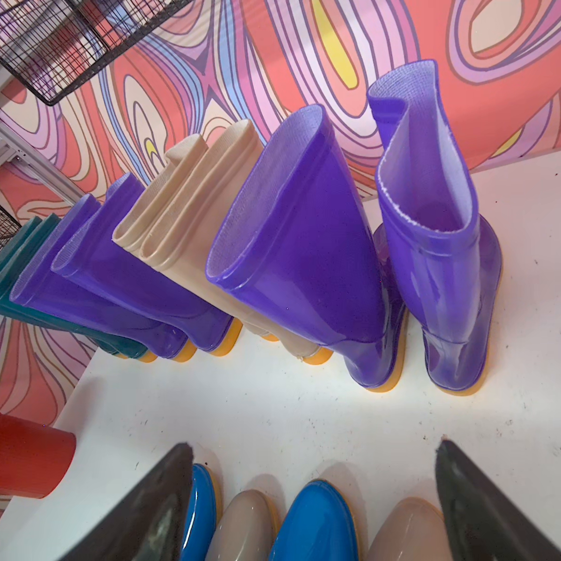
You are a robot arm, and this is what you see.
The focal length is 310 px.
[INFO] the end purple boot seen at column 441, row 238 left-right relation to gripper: right
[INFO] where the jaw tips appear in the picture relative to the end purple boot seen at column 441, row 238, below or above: below
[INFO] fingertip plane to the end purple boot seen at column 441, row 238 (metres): 0.065
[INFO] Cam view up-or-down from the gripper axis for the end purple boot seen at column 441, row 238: up
